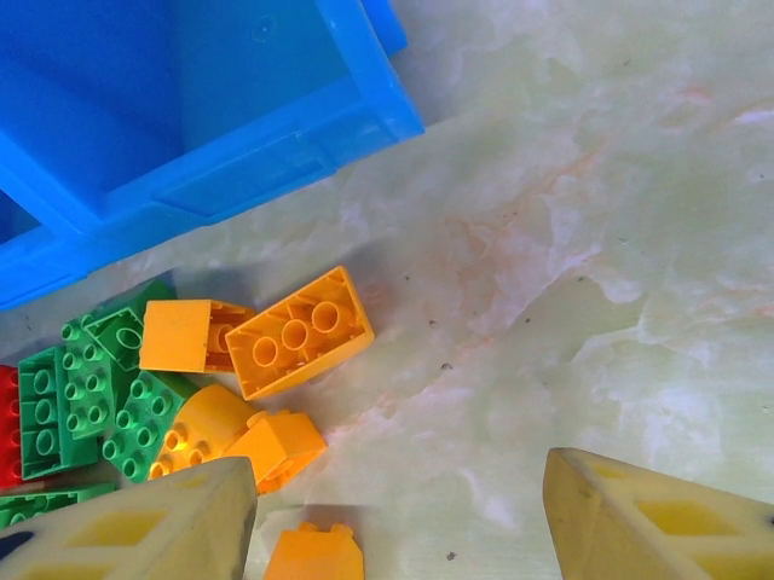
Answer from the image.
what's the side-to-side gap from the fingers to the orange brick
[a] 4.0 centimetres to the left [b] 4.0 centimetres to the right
a
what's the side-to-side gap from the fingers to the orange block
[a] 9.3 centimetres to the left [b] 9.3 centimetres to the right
a
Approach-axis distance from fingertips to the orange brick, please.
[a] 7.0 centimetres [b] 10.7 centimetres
b
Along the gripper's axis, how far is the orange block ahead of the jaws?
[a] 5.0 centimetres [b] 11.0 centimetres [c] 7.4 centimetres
b
